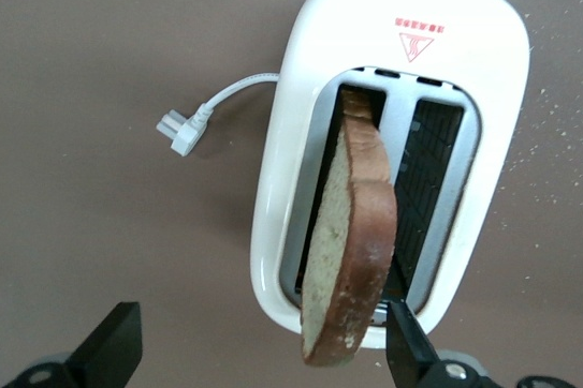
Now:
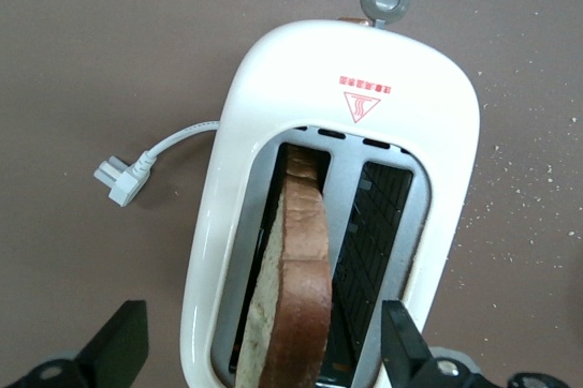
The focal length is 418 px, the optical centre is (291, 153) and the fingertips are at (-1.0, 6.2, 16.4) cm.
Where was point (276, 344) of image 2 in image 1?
[350, 249]
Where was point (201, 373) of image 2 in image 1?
[272, 294]
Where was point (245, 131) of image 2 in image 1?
[307, 73]
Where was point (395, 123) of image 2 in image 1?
[448, 61]
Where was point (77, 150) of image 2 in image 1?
[139, 106]
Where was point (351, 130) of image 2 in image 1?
[406, 69]
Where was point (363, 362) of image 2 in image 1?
[415, 284]
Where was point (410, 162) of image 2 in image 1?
[461, 98]
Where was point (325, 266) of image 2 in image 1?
[389, 187]
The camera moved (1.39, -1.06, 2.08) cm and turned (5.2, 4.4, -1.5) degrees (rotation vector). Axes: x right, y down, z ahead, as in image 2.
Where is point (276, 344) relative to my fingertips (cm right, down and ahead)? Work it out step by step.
Same point in image 1: (350, 249)
Lens distortion: small
Without the rotation = (350, 249) rotated by (-5.2, -4.4, 1.5) degrees = (316, 290)
Disparity in y = 290 − 344 = -54 px
Pixels from centre = 290 − 153 = 137 px
Depth = (focal length × move down − pixels from centre × move ahead) / disparity = (418 × (-1.06) − 137 × 2.08) / (-54) = (-443.08 − 284.96) / (-54) = -728.04 / (-54) = 13.5 cm
Right of the camera = (x − centre x) × depth / focal length = (276 − 291) × 13.5 / 418 = -0.5 cm
Down from the camera = (y − centre y) × depth / focal length = (344 − 153) × 13.5 / 418 = 6.2 cm
From the fingertips = (right, down, depth) − fingertips = (-0.5, 6.2, 13.5) − (-1.0, 6.2, 16.4) = (0.5, 0.0, -2.9) cm
Between the fingers? maybe
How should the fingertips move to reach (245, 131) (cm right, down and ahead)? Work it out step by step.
Same point in image 1: (307, 73)
Lens distortion: small
Without the rotation = (307, 73) rotated by (-5.2, -4.4, 1.5) degrees = (276, 112)
Disparity in x = 276 − 245 = 31 px
Pixels from centre = 276 − 291 = -15 px
Depth = (focal length × move right − pixels from centre × move ahead) / disparity = (418 × 1.39 − (-15) × 2.08) / 31 = (581.02 − (-31.2)) / 31 = 612.22 / 31 = 19.7 cm
Right of the camera = (x − centre x) × depth / focal length = (245 − 291) × 19.7 / 418 = -2.2 cm
Down from the camera = (y − centre y) × depth / focal length = (131 − 153) × 19.7 / 418 = -1.0 cm
From the fingertips = (right, down, depth) − fingertips = (-2.2, -1.0, 19.7) − (-1.0, 6.2, 16.4) = (-1.2, -7.2, 3.3) cm
Between the fingers? no
